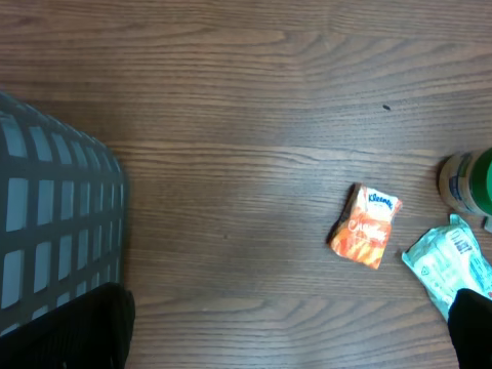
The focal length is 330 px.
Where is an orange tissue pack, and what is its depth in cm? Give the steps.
Location: (362, 229)
Endpoints: (351, 260), (377, 191)
Size in pixels = sqrt((377 - 351)**2 + (260 - 191)**2) = 74 px
Actual size ~ 7.3 cm
Distance from the camera = focal length * actual size / size in pixels = 330 * 7.3 / 74 = 32.6 cm
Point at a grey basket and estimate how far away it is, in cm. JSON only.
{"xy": [45, 183], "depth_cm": 19.3}
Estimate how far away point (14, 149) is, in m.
0.17
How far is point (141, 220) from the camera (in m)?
0.35
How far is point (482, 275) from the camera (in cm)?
33.6
